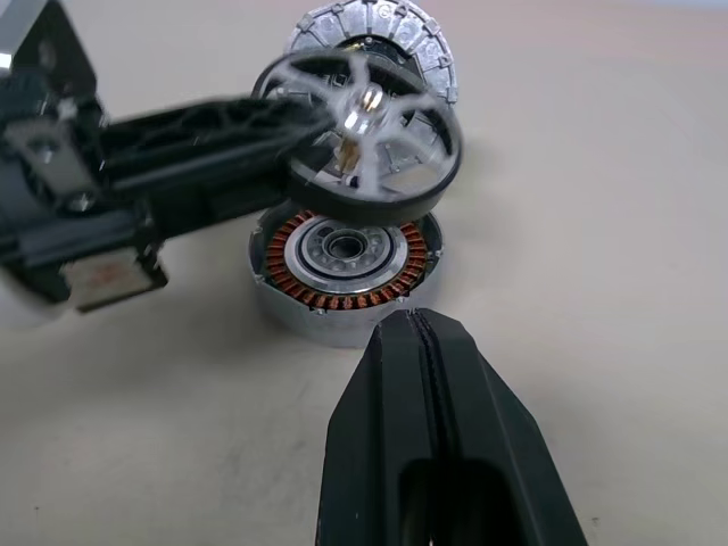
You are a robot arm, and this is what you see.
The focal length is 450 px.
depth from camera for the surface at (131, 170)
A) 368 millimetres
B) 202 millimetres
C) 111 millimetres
C
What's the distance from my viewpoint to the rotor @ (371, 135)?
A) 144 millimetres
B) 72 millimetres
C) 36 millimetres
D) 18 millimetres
A
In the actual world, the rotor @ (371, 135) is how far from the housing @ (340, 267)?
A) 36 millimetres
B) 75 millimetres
B
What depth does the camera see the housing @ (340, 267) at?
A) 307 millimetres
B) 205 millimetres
B
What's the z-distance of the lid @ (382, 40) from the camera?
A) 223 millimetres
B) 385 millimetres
A
